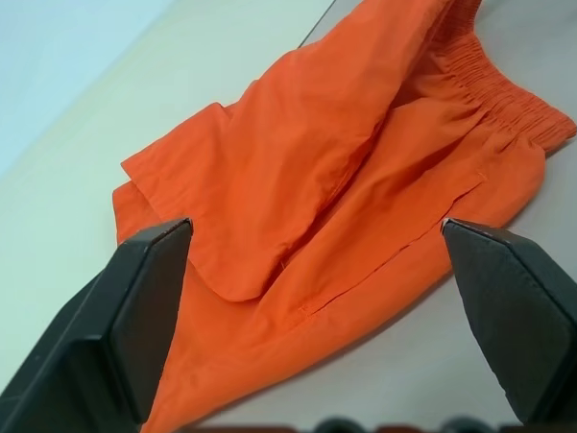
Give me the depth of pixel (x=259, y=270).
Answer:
Maybe 24.3 cm.
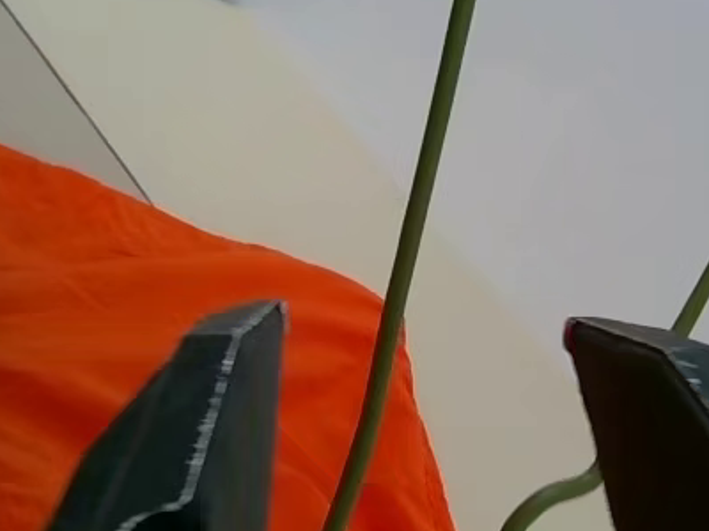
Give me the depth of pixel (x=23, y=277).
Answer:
Maybe 26.3 cm.
